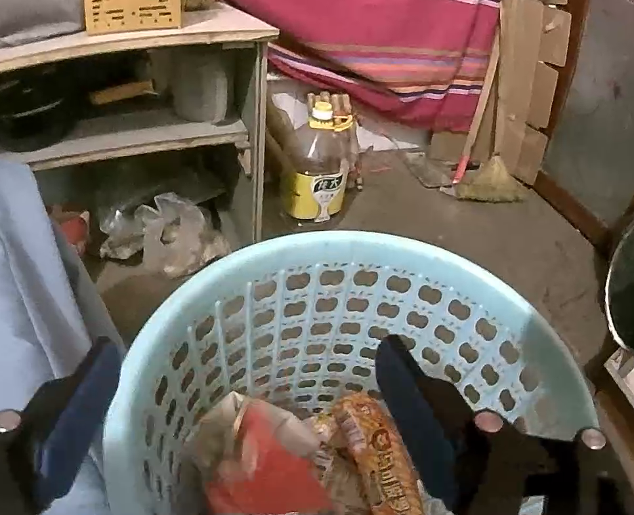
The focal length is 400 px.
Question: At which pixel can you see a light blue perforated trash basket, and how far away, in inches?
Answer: x=310, y=298, 10.7 in

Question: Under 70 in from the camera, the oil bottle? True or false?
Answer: True.

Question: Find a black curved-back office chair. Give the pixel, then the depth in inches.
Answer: I can't answer that: there isn't a black curved-back office chair in the photo.

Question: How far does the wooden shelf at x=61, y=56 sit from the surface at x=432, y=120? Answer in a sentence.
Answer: The straight-line distance between the surface at x=432, y=120 and the wooden shelf at x=61, y=56 is 47.8 in.

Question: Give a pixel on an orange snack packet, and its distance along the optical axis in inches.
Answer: x=382, y=469, 11.1 in

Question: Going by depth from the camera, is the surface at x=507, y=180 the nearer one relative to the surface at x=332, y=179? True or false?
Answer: False.

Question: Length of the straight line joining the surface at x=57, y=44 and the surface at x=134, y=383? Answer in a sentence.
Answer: distance from the surface at x=57, y=44 to the surface at x=134, y=383 is roughly 21.5 in

